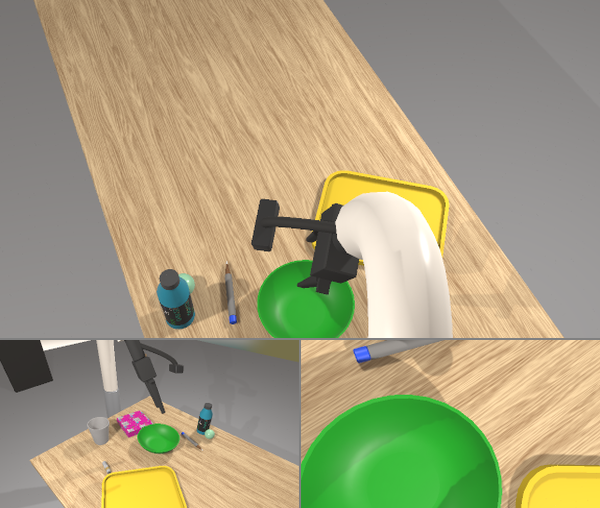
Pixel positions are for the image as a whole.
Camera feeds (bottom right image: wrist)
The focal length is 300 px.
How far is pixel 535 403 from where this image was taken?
1.022 ft

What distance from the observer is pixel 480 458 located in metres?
0.27

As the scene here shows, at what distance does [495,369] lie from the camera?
0.992 feet

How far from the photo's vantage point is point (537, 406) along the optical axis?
1.023 ft

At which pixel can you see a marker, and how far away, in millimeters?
(411,341), 272 millimeters

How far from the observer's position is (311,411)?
0.869ft

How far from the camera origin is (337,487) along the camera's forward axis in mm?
256

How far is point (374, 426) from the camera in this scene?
25.9cm

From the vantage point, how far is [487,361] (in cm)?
30.1

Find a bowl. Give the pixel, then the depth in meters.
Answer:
(400, 492), 0.275 meters
